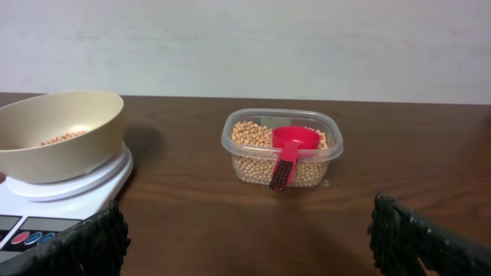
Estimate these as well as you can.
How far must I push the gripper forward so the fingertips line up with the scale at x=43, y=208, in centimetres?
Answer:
15.3 centimetres or so.
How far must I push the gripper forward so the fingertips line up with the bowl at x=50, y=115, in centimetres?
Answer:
27.1 centimetres or so.
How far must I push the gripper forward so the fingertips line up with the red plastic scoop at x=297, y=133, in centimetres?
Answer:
26.0 centimetres or so.
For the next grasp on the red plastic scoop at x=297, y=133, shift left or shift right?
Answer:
Right, as far as I can tell.
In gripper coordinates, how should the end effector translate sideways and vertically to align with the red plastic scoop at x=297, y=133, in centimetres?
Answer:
Shift 7.7 centimetres right and 7.5 centimetres down.
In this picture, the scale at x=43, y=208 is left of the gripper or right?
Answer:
Left, no doubt.
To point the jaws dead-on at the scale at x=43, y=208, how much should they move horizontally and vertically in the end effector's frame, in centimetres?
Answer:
You'd move 23.3 centimetres left and 12.4 centimetres down.
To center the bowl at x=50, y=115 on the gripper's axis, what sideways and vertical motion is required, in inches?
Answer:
It's 11.3 inches left and 2.0 inches down.
